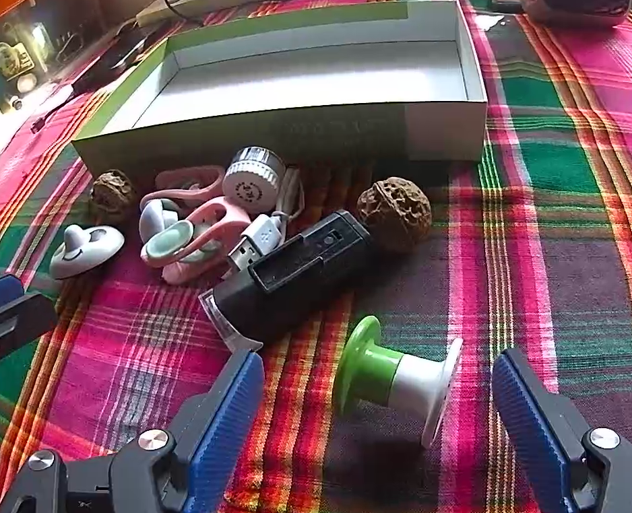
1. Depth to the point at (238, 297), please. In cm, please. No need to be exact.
14 cm
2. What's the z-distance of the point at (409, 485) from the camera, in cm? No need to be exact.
11 cm
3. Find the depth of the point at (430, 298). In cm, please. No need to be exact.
15 cm
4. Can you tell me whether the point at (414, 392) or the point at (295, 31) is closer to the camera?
the point at (414, 392)
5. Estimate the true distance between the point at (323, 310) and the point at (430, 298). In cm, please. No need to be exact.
4 cm
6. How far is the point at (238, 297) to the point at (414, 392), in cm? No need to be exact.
7 cm
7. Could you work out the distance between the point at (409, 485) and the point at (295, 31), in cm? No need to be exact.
30 cm
